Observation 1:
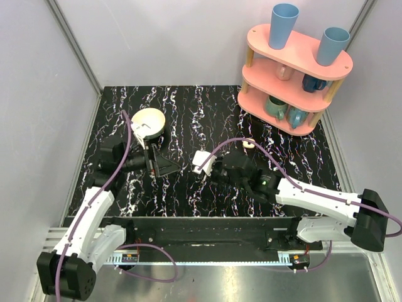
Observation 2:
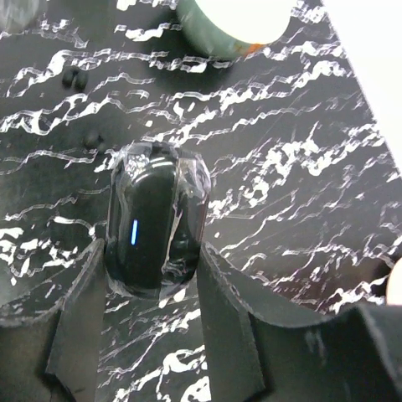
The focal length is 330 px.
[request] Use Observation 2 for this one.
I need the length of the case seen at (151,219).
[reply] 6.4 cm
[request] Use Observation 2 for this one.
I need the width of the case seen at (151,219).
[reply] 3.8 cm
